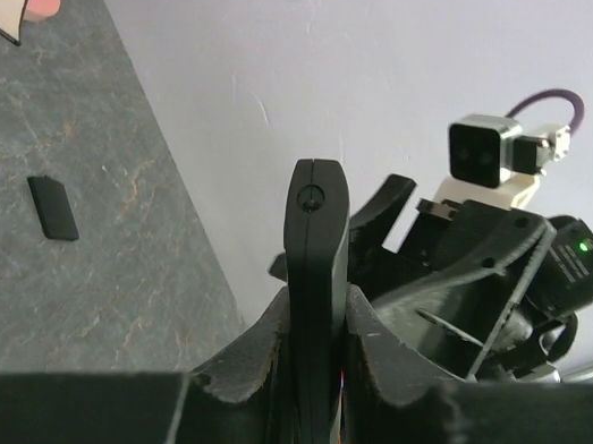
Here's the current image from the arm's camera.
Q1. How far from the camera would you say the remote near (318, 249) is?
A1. about 8.7 centimetres

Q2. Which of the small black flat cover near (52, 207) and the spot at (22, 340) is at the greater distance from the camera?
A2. the small black flat cover near (52, 207)

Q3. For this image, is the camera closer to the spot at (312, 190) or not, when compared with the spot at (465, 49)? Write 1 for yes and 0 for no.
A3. 1

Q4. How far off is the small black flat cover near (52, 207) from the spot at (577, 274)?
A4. about 42.1 centimetres

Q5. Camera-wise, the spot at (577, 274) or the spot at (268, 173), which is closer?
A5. the spot at (577, 274)

